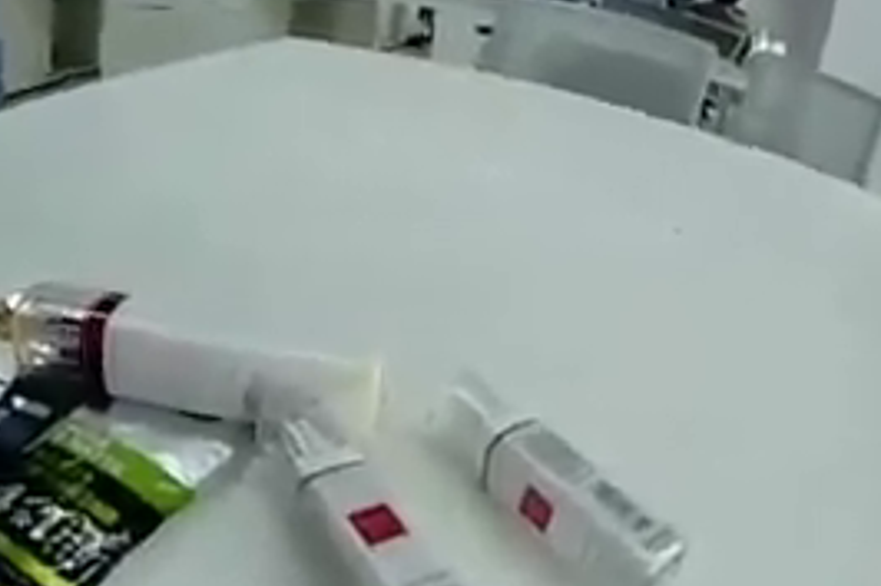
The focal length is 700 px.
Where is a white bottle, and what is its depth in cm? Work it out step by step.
Location: (534, 471)
Edge pixels: (524, 526), (581, 457)
Apparent size = √((581 − 524)² + (526 − 457)²) = 89 px
Actual size ≈ 3.4 cm
Depth = focal length × actual size ÷ apparent size = 700 × 3.4 ÷ 89 = 26.7 cm
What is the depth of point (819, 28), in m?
2.148
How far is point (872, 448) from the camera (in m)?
0.346
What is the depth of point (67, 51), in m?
3.369
